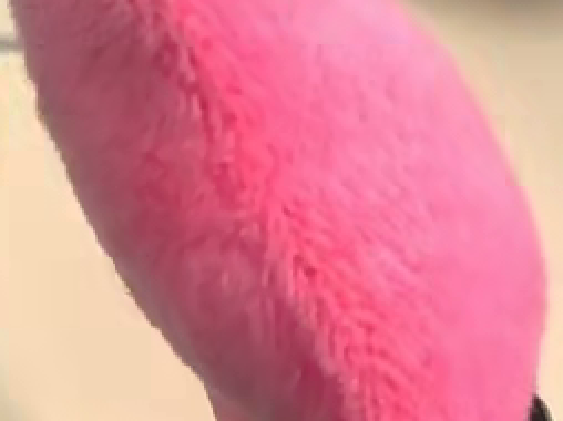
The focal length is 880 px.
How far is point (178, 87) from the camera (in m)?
0.061
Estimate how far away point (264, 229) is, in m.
0.059
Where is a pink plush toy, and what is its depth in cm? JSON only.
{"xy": [300, 193], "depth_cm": 6.0}
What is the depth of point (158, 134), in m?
0.062
